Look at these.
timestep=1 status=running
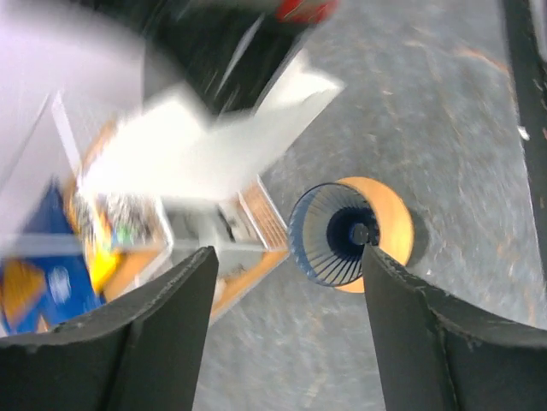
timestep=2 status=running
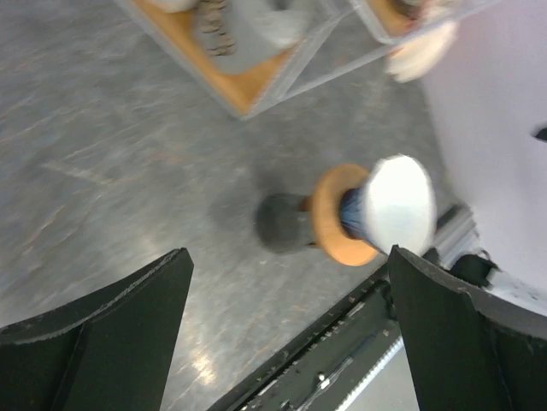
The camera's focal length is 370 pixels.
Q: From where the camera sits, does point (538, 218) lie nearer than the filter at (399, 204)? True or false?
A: False.
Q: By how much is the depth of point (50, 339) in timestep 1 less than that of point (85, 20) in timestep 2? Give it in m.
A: 0.351 m.
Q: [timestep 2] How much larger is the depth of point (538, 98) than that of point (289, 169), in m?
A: 0.146 m.
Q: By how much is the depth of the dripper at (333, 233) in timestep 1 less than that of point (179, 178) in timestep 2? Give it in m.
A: 0.063 m.
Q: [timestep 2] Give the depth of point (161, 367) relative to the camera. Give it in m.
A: 0.115 m.
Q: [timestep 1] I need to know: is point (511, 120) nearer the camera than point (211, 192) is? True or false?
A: False.
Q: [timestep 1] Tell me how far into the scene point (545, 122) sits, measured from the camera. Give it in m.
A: 0.412 m.
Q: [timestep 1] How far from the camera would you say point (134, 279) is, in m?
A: 0.415 m.
